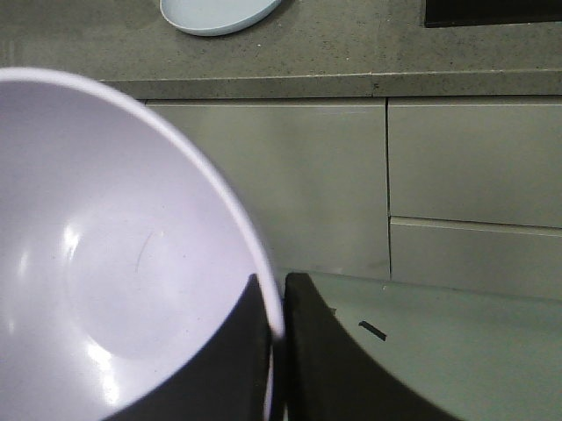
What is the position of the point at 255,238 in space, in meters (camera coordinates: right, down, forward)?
(-0.007, 0.010, 0.106)

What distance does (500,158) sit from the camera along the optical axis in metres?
0.661

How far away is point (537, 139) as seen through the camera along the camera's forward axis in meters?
0.610

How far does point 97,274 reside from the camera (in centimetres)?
15.9

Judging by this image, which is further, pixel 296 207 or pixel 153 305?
pixel 296 207

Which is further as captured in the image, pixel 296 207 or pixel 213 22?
pixel 296 207

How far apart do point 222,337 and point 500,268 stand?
0.863 metres

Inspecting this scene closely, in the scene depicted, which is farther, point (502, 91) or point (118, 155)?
point (502, 91)

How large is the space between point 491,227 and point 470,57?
1.330 ft

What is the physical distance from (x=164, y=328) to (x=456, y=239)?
0.832 meters

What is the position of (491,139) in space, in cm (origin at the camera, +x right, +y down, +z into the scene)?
(29.8, -8.2, 62.9)

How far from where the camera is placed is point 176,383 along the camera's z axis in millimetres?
67

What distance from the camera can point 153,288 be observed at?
15.4 centimetres

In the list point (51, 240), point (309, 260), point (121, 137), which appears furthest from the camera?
point (309, 260)

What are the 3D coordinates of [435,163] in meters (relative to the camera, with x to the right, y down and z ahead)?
(0.244, -0.053, 0.702)

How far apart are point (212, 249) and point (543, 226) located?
712mm

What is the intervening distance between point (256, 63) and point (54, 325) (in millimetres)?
528

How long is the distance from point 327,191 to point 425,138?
233mm

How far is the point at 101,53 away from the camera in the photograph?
727 millimetres

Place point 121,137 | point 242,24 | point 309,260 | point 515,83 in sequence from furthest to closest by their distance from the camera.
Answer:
point 309,260, point 242,24, point 515,83, point 121,137

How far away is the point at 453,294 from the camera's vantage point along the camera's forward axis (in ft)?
3.876

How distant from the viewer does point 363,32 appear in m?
0.609

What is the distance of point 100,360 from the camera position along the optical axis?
0.422 ft
